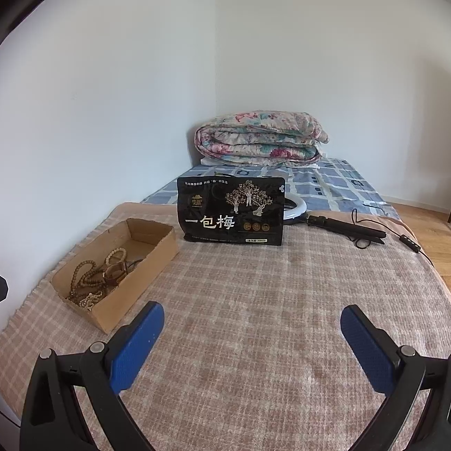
Is the black snack bag at (226, 209) wider than 20 cm across? Nope.
To bring the black snack bag at (226, 209) to the cardboard box at (149, 240), is the motion to the right or to the left in the image? left
